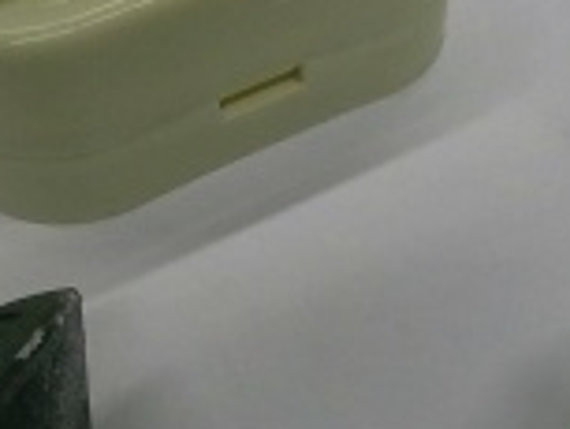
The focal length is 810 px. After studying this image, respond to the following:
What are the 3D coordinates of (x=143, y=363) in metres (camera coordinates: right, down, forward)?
(-0.019, 0.020, 0.107)

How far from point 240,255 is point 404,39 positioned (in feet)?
0.140

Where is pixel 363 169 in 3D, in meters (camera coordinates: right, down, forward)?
(0.012, -0.007, 0.127)

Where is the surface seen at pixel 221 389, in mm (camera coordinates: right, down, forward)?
(-8, 23, 105)

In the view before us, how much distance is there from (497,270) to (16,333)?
0.069m

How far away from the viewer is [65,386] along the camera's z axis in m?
0.083

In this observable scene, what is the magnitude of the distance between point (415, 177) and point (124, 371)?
2.09 inches

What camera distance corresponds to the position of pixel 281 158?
12.8 centimetres

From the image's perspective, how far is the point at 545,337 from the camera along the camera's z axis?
4.34 inches

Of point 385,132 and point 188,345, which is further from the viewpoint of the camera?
point 385,132

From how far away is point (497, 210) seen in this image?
123 mm

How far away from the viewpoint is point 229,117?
12.0 cm

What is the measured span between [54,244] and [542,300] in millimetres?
71

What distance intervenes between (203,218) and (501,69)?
58 mm

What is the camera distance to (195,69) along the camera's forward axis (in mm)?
110

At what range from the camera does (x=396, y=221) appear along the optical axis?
0.398 ft

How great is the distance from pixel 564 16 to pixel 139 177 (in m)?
0.082

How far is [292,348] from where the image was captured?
109 millimetres

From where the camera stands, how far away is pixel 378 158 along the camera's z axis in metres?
0.128

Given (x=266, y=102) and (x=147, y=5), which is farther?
(x=266, y=102)

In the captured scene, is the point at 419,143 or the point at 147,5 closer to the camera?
the point at 147,5
